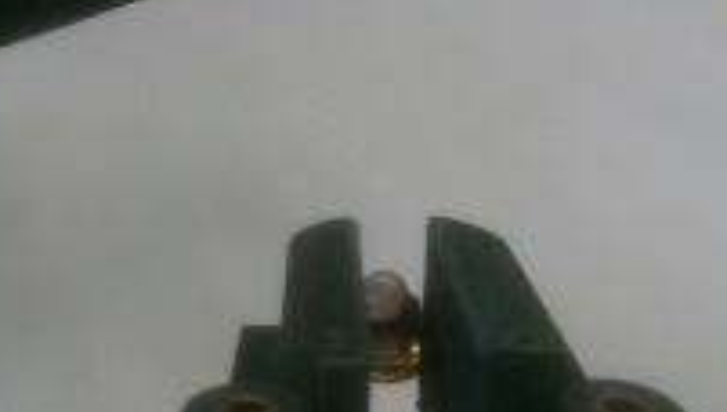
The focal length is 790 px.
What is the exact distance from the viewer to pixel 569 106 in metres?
0.384

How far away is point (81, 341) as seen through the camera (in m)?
0.308

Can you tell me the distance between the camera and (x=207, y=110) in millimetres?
401

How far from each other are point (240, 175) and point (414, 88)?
10.1 cm

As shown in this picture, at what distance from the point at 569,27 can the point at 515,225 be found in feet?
0.476

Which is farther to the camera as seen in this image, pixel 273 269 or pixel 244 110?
pixel 244 110

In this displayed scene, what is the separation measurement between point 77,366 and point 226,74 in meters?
0.184

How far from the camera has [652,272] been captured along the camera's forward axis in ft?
1.030

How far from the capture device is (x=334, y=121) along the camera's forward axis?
15.31 inches

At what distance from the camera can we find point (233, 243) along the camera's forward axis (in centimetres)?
33.8

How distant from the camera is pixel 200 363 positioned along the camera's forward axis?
11.70 inches

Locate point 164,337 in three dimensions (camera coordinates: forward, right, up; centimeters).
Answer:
(30.6, -7.9, -5.2)

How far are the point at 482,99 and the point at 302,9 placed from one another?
130 mm

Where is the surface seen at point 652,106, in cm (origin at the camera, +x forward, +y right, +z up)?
(37.9, 13.6, 4.7)

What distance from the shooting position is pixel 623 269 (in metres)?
0.316

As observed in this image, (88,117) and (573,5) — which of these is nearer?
(88,117)

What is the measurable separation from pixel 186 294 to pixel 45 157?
123mm

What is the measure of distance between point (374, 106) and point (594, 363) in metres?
0.170

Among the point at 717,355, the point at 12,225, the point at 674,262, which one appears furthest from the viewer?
the point at 12,225

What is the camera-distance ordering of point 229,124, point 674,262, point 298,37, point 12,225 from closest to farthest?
point 674,262, point 12,225, point 229,124, point 298,37

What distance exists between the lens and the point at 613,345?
11.49 inches

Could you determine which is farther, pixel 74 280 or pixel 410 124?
pixel 410 124

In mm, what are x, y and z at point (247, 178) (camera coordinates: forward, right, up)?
(365, -54, 13)
